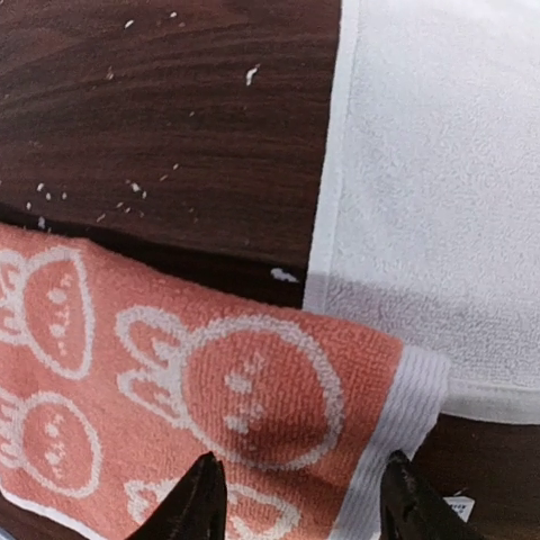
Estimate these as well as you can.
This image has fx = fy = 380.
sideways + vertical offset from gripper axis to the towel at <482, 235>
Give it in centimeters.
right by 5.2 cm, up by 5.4 cm

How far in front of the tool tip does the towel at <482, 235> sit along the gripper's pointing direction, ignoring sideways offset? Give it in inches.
1.4 in

